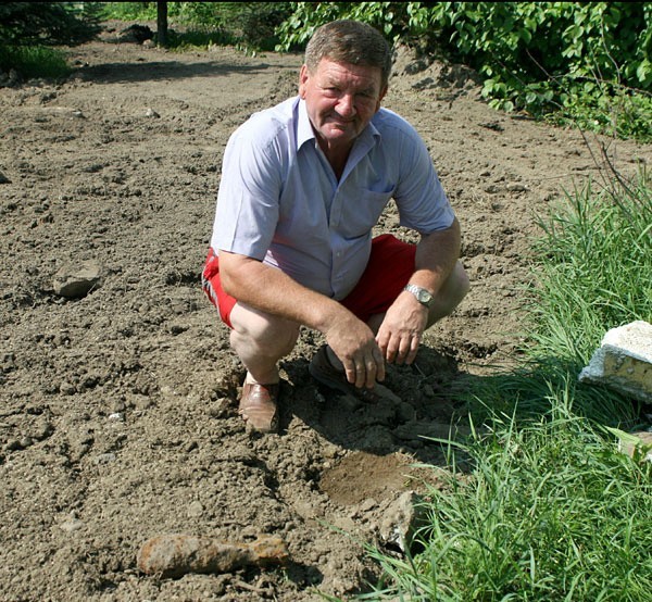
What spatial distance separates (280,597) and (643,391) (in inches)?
65.6

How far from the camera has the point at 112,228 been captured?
205 inches

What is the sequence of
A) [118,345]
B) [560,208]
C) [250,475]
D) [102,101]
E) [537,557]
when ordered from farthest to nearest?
[102,101]
[560,208]
[118,345]
[250,475]
[537,557]

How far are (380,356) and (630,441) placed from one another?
2.96 ft

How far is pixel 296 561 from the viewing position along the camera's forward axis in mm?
2752

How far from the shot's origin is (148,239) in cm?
509

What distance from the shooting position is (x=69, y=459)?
3.18 metres

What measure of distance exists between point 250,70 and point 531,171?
5.27m

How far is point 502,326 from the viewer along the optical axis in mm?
4344

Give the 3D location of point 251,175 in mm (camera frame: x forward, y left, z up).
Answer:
(3100, 273, 460)

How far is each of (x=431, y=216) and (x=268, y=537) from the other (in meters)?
1.47

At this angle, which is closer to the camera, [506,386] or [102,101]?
[506,386]

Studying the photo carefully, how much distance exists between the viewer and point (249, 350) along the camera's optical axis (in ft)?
11.1

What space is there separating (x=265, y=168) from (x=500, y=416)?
1.38m

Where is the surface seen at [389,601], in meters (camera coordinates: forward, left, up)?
(2.55, -0.19, -0.90)

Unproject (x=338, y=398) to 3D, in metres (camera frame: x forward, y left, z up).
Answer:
(3.72, -0.05, -0.43)

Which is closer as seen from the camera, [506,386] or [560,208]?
[506,386]

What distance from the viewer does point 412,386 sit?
3.80m

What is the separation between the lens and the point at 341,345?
297cm

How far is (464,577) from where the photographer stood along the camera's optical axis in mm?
2434

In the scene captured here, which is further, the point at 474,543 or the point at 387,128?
the point at 387,128

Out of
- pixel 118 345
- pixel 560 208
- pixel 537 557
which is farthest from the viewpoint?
pixel 560 208

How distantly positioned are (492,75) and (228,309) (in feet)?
19.2
